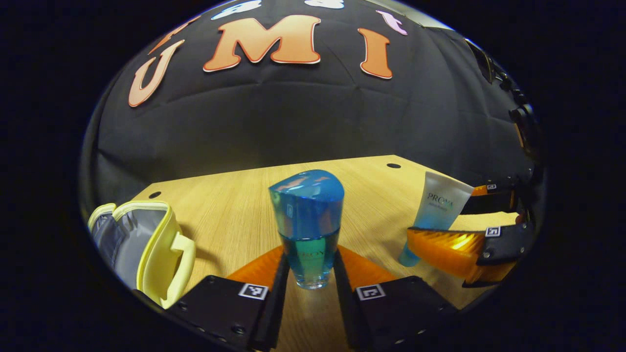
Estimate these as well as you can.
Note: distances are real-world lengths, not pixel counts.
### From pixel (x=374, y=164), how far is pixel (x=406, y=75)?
About 20.5 inches apart.

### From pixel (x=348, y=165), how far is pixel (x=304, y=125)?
About 8.5 inches apart.

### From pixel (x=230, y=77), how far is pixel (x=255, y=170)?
About 14.6 inches apart.

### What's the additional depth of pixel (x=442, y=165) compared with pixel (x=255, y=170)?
It's 7.0 inches deeper.

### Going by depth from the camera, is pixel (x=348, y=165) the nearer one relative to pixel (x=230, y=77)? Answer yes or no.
No

